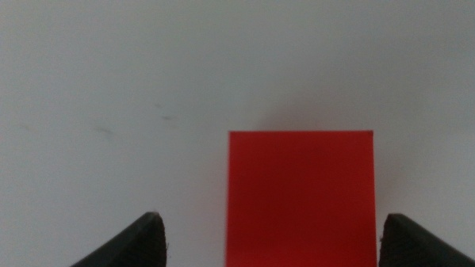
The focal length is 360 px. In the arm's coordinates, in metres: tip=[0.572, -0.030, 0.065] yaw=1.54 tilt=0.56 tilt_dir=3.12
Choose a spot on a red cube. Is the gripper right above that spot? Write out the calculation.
Red cube: pixel (300, 204)
Spot straight below the gripper: (270, 241)
Gap right in the image ≈ 0.010 m
Gap up in the image ≈ 0.012 m
Image right, in the arm's axes = (cos(yaw), sin(yaw)) = (cos(1.54), sin(1.54)) = (0.031, 1.000)
Image up, in the arm's axes = (-sin(yaw), cos(yaw)) = (-1.000, 0.031)
Move = gap right × image right + gap up × image up = 0.010 × (0.031, 1.000) + 0.012 × (-1.000, 0.031) = (-0.012, 0.010) m
New position = tip + move = (0.572, -0.030) + (-0.012, 0.010) = (0.560, -0.020) m
Distance to move = √((-0.012)² + 0.010²) = 0.016 m
Lined up (within 0.02 m)? 0.016 < 0.02, so yes
